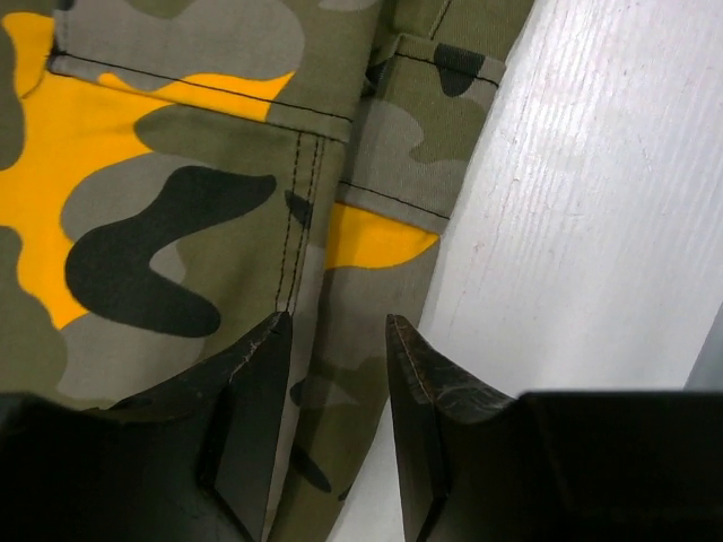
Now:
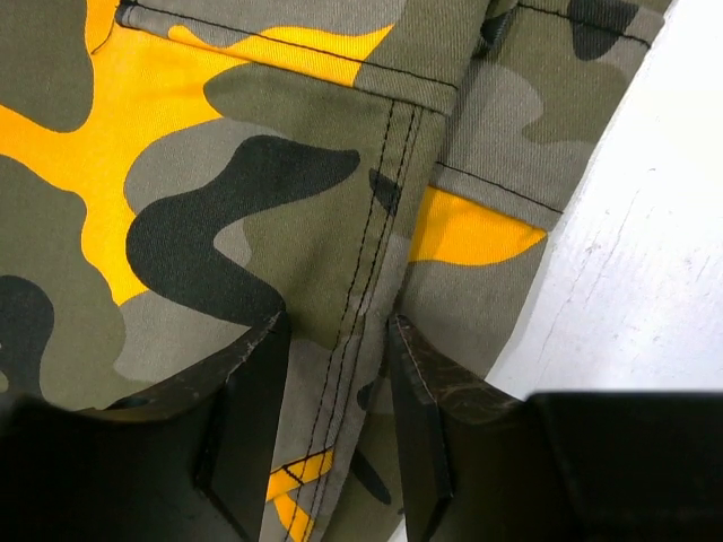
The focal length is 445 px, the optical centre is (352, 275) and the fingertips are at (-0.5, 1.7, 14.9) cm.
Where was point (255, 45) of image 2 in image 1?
[179, 89]
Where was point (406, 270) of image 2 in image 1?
[323, 276]
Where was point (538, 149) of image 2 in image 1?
[423, 167]
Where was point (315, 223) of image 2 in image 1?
[242, 240]
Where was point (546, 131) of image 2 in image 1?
[427, 153]
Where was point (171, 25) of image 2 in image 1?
[100, 72]
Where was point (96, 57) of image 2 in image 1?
[27, 101]
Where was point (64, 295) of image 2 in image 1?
[3, 325]
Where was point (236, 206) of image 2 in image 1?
[169, 230]
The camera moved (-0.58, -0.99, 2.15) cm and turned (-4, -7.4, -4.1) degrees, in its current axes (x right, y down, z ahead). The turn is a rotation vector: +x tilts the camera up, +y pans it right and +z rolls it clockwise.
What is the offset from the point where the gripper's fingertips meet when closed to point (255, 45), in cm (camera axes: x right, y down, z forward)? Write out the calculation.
Match in image 1: (179, 89)
Lens distortion: small
With the camera's turn undone = (179, 89) rotated by (4, 7.4, 4.1) degrees = (252, 50)
Parallax in y = 50 - 45 = 5 px, too small to triangulate
Depth by eye: about 13.8 cm
Right of the camera = (x - centre x) * depth / focal length = (255 - 352) * 13.8 / 445 = -3.0 cm
Down from the camera = (y - centre y) * depth / focal length = (45 - 275) * 13.8 / 445 = -7.1 cm
Offset = (right, down, depth) - fingertips = (-3.0, -7.1, 13.8) - (-0.5, 1.7, 14.9) = (-2.5, -8.8, -1.1) cm
If I closed now, would that point be between the fingertips? no
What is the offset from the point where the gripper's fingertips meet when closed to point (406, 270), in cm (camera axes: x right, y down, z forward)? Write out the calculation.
Match in image 1: (323, 276)
Lens distortion: small
With the camera's turn undone = (323, 276) rotated by (4, 7.4, 4.1) degrees = (382, 245)
Parallax in y = 245 - 270 = -25 px
Pixels from centre = 245 - 275 = -30 px
Depth = (focal length * move down - pixels from centre * move ahead) / parallax = (445 * (-0.99) - (-30) * 2.15) / (-25) = (-440.55 - (-64.5)) / (-25) = -376.05 / (-25) = 15.0 cm
Right of the camera = (x - centre x) * depth / focal length = (406 - 352) * 15.0 / 445 = 1.8 cm
Down from the camera = (y - centre y) * depth / focal length = (270 - 275) * 15.0 / 445 = -0.2 cm
Offset = (right, down, depth) - fingertips = (1.8, -0.2, 15.0) - (-0.5, 1.7, 14.9) = (2.3, -1.9, 0.1) cm
If I closed now, would that point be between the fingertips? maybe
